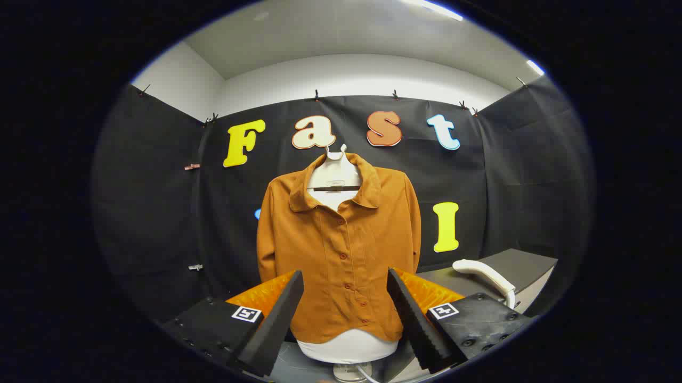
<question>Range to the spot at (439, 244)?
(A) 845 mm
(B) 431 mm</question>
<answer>(A)</answer>
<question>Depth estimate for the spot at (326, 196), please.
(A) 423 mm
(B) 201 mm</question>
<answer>(A)</answer>
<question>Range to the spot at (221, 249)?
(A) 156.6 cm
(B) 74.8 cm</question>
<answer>(B)</answer>
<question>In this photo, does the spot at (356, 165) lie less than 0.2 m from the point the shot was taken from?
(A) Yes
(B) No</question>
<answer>(B)</answer>
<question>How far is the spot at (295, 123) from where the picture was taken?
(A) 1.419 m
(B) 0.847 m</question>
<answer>(B)</answer>
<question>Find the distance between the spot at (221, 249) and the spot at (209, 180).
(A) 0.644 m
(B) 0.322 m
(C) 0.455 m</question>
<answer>(C)</answer>
